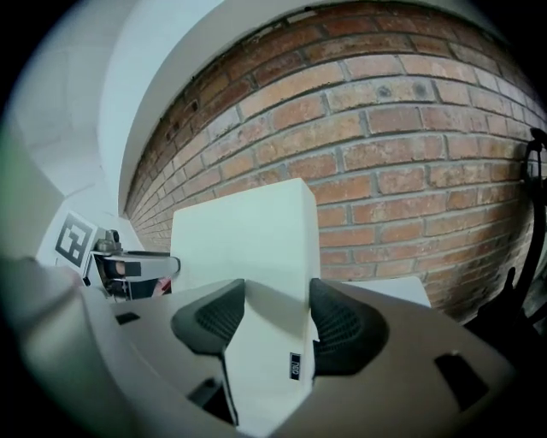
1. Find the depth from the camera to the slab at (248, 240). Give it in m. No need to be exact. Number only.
0.10
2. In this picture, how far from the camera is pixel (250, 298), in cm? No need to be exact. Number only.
10
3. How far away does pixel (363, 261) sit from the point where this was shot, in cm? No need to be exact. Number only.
29
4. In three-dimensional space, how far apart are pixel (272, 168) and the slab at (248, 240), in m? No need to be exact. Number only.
0.23
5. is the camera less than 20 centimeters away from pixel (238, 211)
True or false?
True.
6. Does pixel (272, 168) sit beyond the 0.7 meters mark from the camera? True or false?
False.
